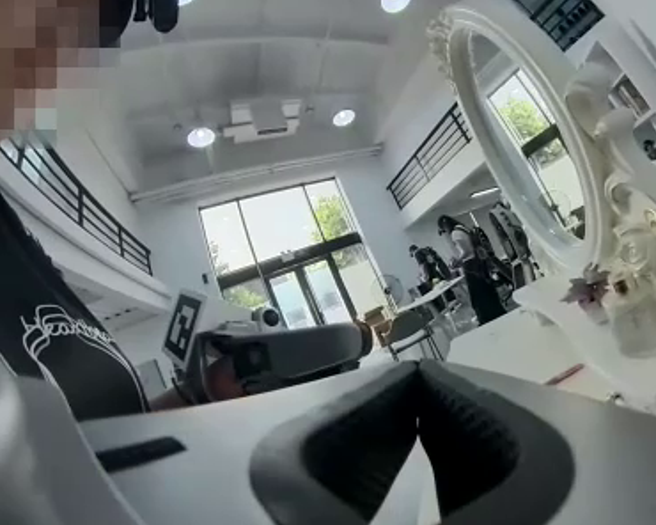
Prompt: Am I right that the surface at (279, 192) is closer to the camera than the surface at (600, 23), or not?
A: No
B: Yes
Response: A

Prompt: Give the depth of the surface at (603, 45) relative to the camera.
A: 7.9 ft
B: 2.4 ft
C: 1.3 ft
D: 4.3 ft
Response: B

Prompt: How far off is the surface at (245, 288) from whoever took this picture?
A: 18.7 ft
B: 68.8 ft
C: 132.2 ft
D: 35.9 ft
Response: A

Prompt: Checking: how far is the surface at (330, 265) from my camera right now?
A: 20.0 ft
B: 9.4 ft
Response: A

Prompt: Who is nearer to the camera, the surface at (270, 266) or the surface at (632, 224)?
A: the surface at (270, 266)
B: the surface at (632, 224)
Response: B

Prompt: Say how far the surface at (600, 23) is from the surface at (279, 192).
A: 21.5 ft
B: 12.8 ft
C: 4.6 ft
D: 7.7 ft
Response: A

